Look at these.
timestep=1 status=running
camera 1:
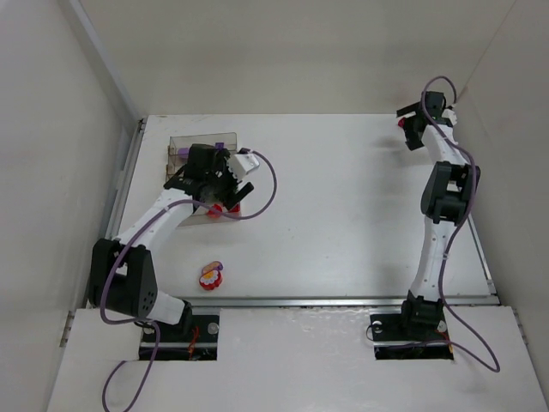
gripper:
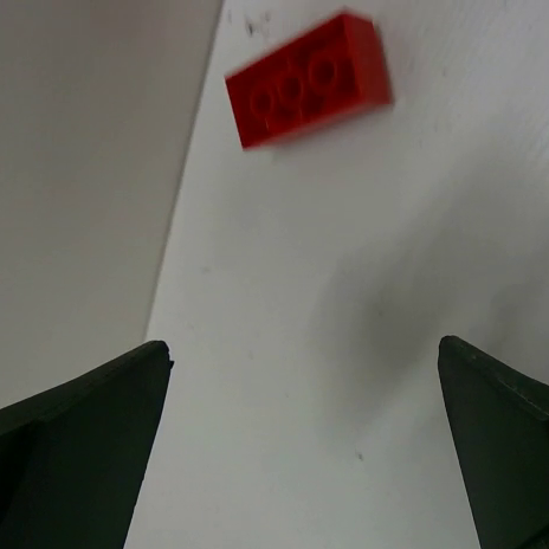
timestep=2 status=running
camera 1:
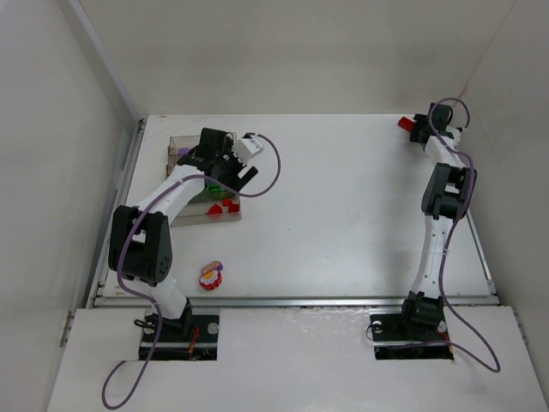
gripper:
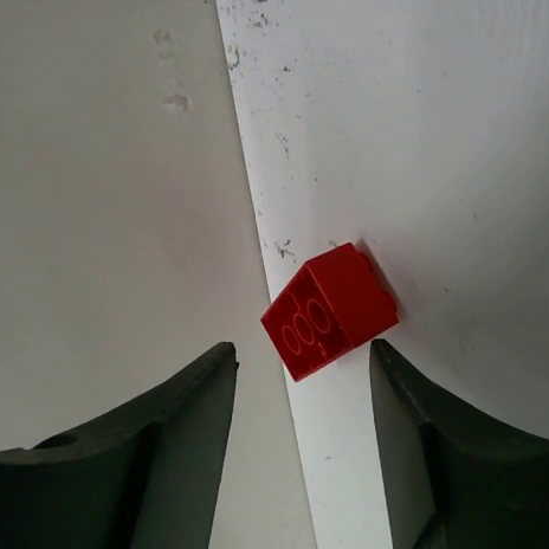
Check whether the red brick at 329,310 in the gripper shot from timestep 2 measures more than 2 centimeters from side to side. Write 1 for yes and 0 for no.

1

